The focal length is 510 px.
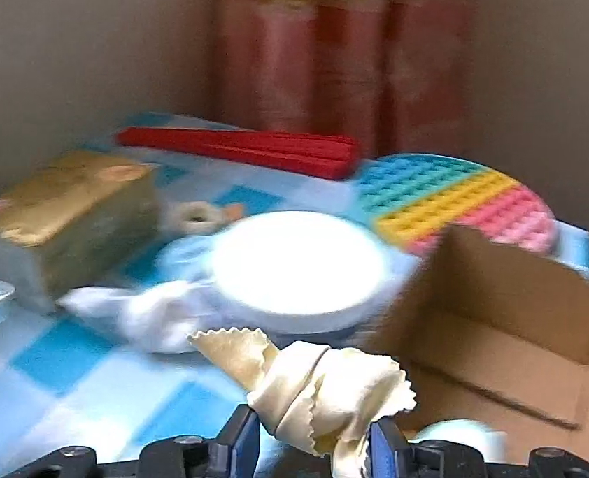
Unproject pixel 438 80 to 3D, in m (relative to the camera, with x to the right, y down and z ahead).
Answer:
(0.296, -0.337, 1.027)

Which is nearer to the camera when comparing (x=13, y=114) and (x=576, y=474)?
(x=576, y=474)

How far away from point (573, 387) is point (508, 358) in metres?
0.049

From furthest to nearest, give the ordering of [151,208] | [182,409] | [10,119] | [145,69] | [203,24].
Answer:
[203,24]
[145,69]
[10,119]
[151,208]
[182,409]

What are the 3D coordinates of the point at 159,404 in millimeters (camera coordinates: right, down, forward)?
(-79, 95, 284)

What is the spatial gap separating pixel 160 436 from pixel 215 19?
2.159 feet

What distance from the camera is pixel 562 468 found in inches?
3.01

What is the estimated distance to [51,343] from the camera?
0.320 m

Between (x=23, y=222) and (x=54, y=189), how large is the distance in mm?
48

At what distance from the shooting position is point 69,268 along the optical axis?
34.6 cm

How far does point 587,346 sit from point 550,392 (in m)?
0.045

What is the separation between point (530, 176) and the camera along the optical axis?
1148 mm

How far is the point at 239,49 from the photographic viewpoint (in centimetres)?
74.0

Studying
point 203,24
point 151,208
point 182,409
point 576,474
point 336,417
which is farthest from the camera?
point 203,24

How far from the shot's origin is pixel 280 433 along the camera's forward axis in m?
0.134

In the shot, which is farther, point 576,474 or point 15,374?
point 15,374

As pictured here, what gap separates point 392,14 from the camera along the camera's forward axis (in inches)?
31.11

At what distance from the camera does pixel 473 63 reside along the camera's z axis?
1.093m

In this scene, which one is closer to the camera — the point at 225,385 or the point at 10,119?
the point at 225,385

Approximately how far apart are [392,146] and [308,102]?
24.0 cm

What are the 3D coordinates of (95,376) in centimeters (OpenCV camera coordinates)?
(-12.5, 8.3, 29.9)

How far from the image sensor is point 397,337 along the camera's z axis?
301 millimetres

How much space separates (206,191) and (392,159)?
0.202 m
